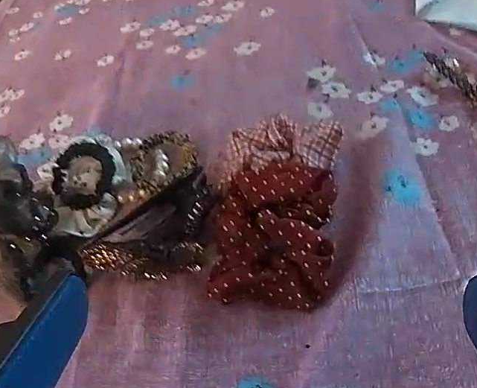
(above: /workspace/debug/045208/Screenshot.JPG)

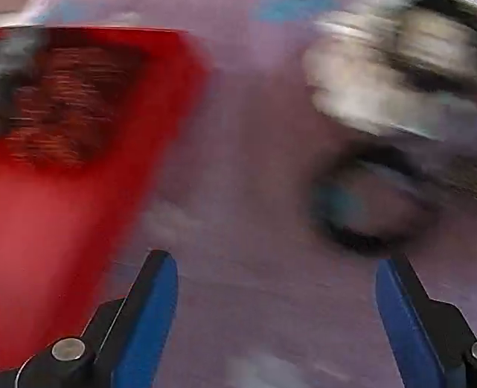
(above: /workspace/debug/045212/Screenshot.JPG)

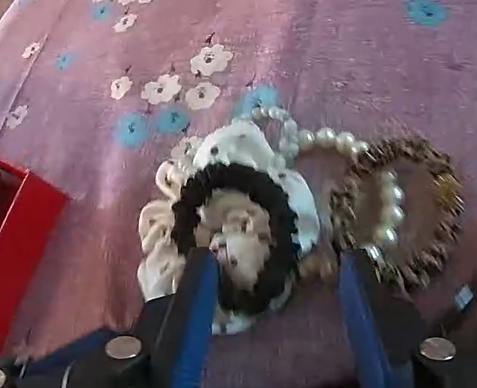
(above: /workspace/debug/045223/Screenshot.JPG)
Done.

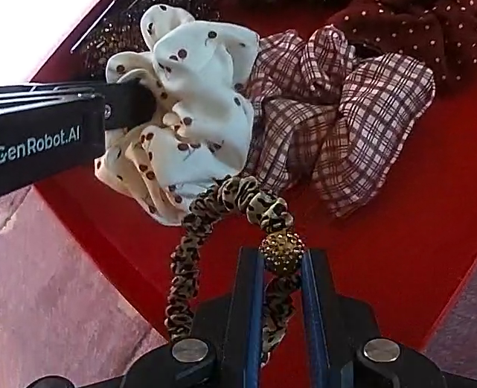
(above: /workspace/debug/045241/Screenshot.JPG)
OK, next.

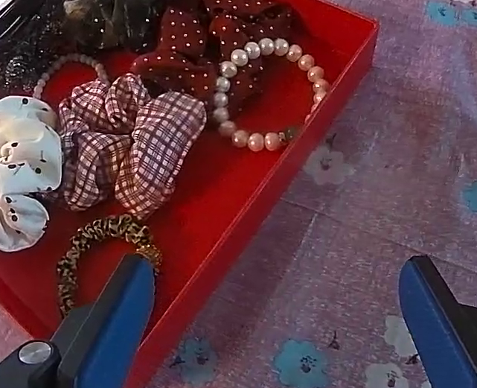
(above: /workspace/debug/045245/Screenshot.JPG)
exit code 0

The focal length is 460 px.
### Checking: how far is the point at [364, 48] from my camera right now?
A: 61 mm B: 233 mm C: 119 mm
B

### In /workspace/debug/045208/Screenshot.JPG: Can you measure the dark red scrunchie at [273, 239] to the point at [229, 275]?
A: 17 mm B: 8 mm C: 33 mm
C

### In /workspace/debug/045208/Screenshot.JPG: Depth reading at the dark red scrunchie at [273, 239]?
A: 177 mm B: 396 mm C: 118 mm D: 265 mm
D

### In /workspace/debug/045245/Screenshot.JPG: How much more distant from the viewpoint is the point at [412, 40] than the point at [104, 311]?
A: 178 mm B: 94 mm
A

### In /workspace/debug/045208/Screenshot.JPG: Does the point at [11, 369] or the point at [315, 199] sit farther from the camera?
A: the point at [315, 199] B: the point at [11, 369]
A

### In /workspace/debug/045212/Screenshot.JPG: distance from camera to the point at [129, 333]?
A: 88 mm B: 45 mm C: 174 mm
A

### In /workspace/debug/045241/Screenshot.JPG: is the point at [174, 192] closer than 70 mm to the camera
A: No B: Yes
A

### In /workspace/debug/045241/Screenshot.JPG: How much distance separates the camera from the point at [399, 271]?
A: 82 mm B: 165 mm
B

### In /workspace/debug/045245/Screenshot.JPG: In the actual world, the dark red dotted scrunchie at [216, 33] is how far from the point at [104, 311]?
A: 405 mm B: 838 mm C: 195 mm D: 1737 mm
C

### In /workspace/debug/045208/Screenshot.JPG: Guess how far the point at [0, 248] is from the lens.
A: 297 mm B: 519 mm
A

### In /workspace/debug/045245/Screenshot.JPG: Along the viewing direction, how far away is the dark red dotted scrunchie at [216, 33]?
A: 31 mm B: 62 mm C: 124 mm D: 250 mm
D

